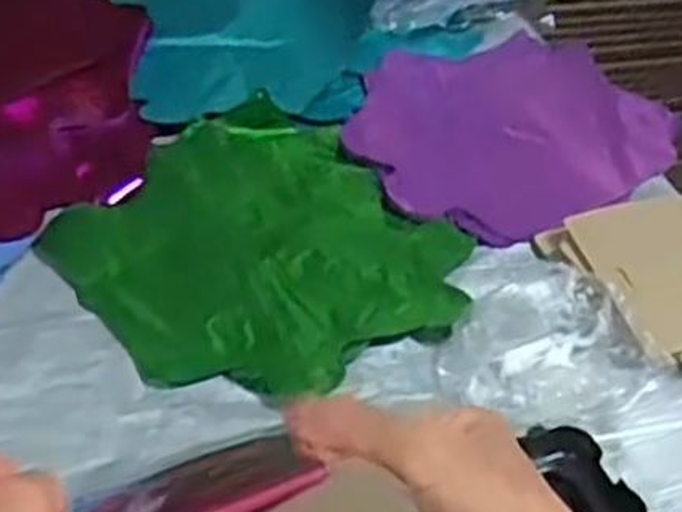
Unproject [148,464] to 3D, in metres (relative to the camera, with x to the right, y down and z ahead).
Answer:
(-0.095, 0.103, 0.509)

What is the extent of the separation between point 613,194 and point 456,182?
112mm

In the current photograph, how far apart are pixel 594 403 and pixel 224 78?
1.255ft

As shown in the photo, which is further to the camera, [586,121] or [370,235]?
[586,121]

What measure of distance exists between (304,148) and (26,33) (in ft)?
0.850

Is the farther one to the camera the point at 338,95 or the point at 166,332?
the point at 338,95

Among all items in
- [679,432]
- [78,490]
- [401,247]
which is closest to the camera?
[78,490]

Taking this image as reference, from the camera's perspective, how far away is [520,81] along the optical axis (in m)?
0.822

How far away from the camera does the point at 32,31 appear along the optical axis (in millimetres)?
819

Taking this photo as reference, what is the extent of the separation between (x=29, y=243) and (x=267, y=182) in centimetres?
16.1

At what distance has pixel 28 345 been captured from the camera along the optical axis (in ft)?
1.885

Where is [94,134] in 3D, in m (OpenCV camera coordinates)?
(-0.174, -0.085, 0.730)

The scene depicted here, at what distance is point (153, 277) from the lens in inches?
24.47

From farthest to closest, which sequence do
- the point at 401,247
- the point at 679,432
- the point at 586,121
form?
the point at 586,121 > the point at 401,247 > the point at 679,432

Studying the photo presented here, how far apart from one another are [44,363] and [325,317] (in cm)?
15.7

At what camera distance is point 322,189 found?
0.697 meters

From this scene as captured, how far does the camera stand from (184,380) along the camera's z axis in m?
0.565

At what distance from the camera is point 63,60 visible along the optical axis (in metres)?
0.789

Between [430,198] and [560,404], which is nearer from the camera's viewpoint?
[560,404]

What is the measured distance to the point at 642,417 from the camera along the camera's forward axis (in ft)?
1.799

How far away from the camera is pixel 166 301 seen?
60.7 cm

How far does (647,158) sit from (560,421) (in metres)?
0.275

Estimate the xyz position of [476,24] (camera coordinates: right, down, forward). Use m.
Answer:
(0.121, -0.205, 0.909)
